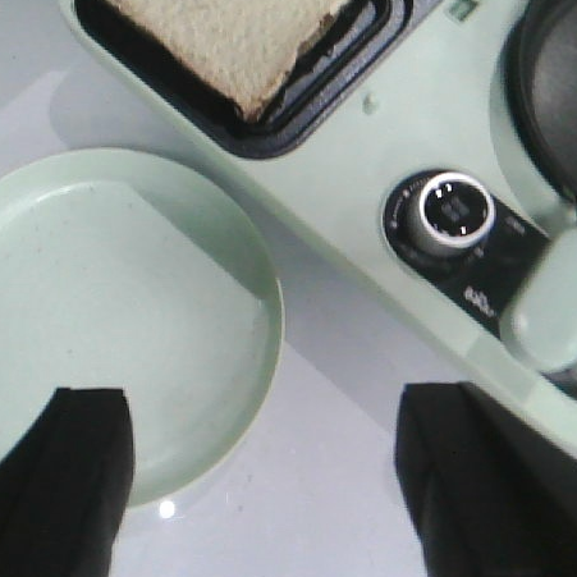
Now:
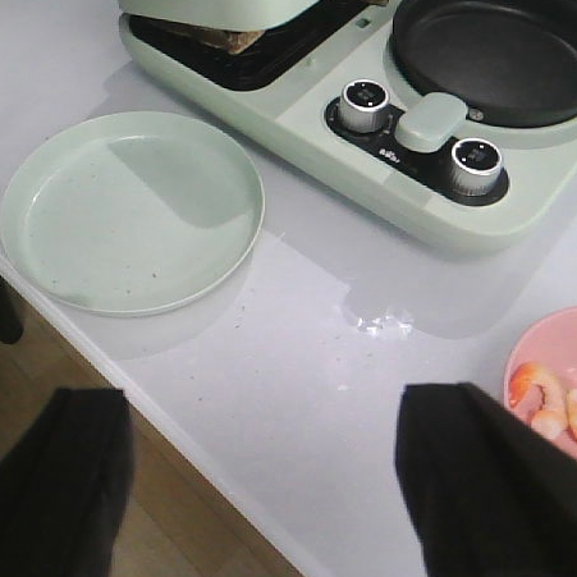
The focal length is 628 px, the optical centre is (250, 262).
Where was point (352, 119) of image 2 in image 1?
[429, 245]
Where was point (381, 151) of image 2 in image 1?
[468, 292]
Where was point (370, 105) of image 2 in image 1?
[461, 233]
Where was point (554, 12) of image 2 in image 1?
out of view
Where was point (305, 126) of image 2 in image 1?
[353, 236]
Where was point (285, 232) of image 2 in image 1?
[312, 353]
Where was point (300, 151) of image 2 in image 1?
[341, 266]
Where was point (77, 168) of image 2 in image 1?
[17, 233]
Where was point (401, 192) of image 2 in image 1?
[490, 376]
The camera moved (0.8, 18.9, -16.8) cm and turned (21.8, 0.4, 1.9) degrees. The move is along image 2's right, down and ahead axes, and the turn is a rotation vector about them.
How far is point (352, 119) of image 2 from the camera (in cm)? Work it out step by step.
Same point in image 1: (429, 245)
Lens distortion: small
Corrected for the turn = (429, 245) rotated by (-21.8, -0.4, -1.9) degrees = (439, 487)
Parallax in y = 487 - 119 = 368 px
Pixels from centre = 487 - 262 = 225 px
Depth = (focal length * move down - pixels from centre * move ahead) / parallax = (628 * 18.9 - 225 * (-16.8)) / 368 = (11869.2 - (-3780)) / 368 = 15649.2 / 368 = 42.5 cm
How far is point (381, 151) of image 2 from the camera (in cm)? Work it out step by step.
Same point in image 1: (468, 292)
Lens distortion: small
Corrected for the turn = (468, 292) rotated by (-21.8, -0.4, -1.9) degrees = (489, 540)
Parallax in y = 540 - 151 = 389 px
Pixels from centre = 540 - 262 = 278 px
Depth = (focal length * move down - pixels from centre * move ahead) / parallax = (628 * 18.9 - 278 * (-16.8)) / 389 = (11869.2 - (-4670.4)) / 389 = 16539.6 / 389 = 42.5 cm
